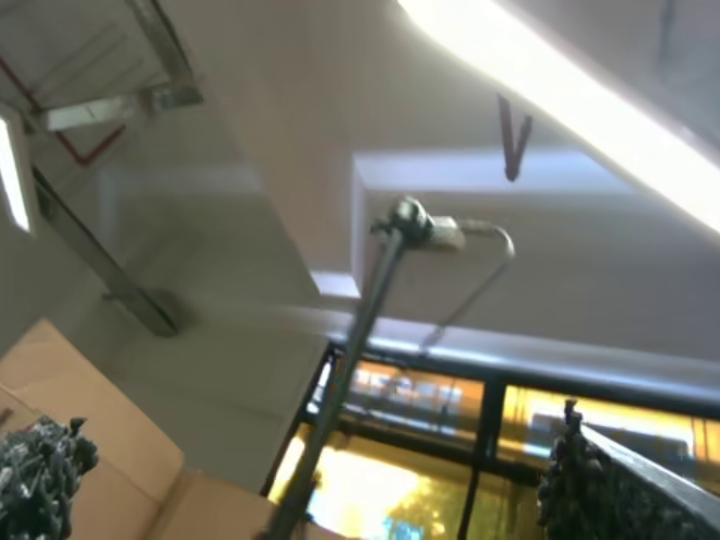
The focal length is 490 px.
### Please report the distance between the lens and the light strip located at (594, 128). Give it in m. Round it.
approximately 1.41m

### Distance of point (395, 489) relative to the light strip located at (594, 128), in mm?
approximately 2547mm

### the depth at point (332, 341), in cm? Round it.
approximately 379cm

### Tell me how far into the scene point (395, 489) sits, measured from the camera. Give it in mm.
approximately 3151mm

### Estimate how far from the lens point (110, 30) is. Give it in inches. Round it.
approximately 122in

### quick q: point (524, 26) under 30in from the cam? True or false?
false

